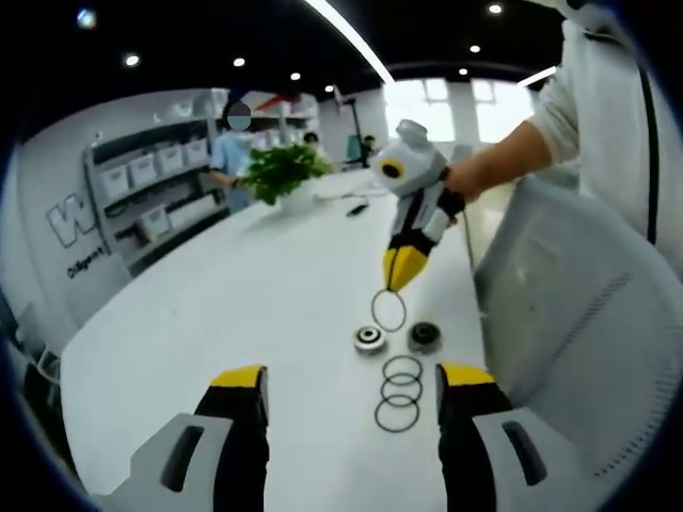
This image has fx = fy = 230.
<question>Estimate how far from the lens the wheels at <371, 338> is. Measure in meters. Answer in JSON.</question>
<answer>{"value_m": 0.260}</answer>
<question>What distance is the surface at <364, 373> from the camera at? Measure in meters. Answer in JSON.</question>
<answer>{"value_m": 0.238}</answer>
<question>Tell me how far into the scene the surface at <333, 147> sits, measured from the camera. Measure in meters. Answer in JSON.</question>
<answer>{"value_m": 4.759}</answer>
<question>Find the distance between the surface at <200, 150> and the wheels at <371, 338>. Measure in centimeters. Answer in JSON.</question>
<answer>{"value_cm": 257.0}</answer>
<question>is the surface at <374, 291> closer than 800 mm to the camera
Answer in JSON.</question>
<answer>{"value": true}</answer>
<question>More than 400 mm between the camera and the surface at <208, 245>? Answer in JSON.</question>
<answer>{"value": true}</answer>
